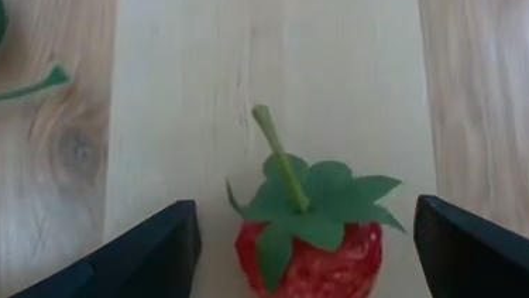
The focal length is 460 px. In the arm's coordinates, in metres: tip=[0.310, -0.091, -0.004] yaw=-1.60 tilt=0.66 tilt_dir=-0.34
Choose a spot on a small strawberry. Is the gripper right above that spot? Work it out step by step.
Small strawberry: at (309, 237)
Where the gripper would land: (302, 218)
Gap right in the image ≈ -0.005 m
Gap up in the image ≈ -0.006 m
Image right, in the arm's axes = (cos(yaw), sin(yaw)) = (cos(-1.60), sin(-1.60)) = (-0.029, -1.000)
Image up, in the arm's axes = (-sin(yaw), cos(yaw)) = (1.000, -0.029)
Move = gap right × image right + gap up × image up = -0.005 × (-0.029, -1.000) + (-0.006) × (1.000, -0.029) = (-0.006, 0.005) m
Goal = tip + move = (0.310, -0.091) + (-0.006, 0.005) = (0.304, -0.086) m
Length of the move = √((-0.006)² + 0.005²) = 0.008 m
Lined up (within 0.02 m)? 0.008 < 0.02, so yes
